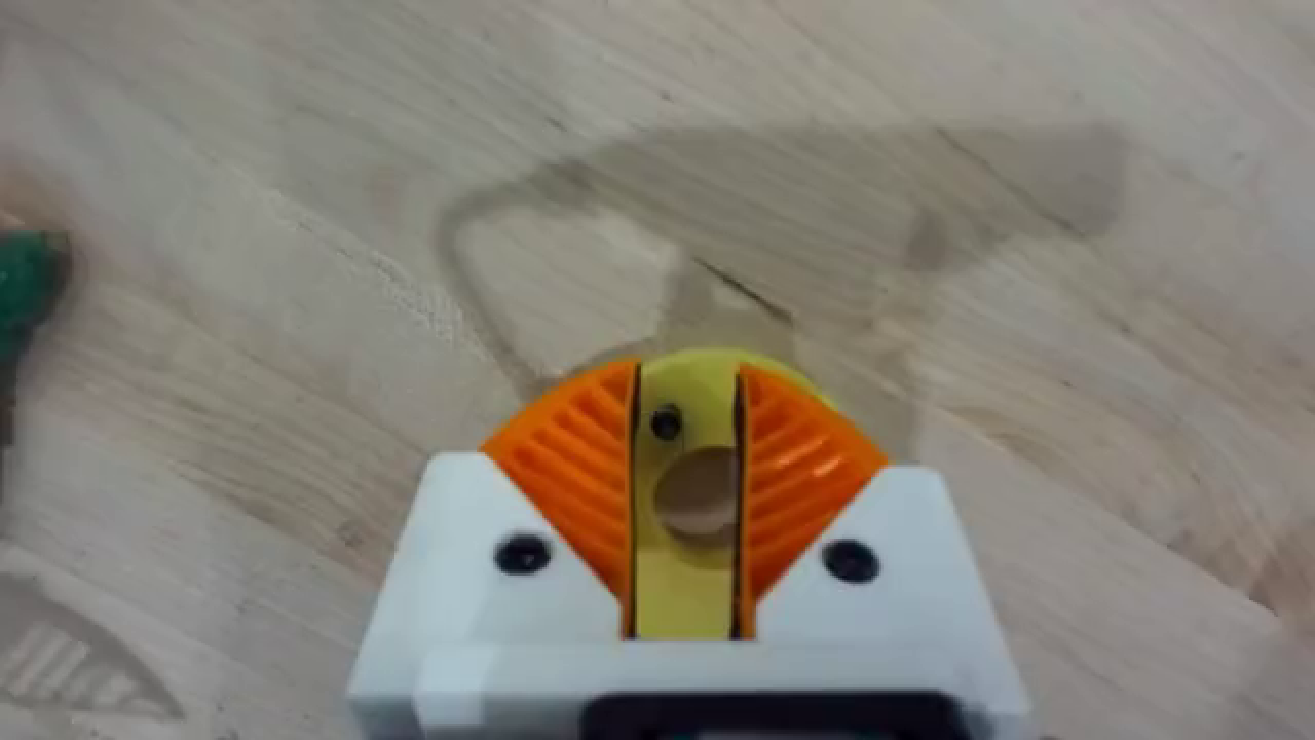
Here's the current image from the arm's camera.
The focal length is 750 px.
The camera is 0.226 m above the table.
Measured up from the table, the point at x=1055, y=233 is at 0.000 m.
